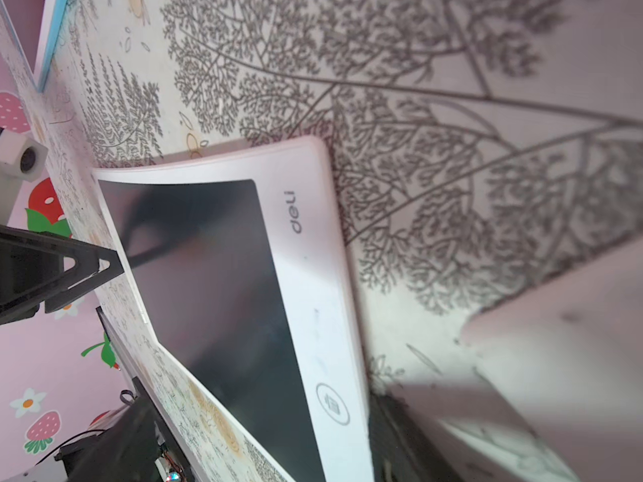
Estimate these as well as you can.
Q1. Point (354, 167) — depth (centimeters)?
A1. Approximately 7.4 centimetres.

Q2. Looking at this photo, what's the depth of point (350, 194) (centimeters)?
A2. Approximately 7.7 centimetres.

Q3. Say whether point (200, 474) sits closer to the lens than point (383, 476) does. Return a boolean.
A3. False

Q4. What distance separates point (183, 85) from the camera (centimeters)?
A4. Approximately 10.5 centimetres.

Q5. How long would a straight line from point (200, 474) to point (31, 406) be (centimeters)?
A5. Approximately 51.1 centimetres.

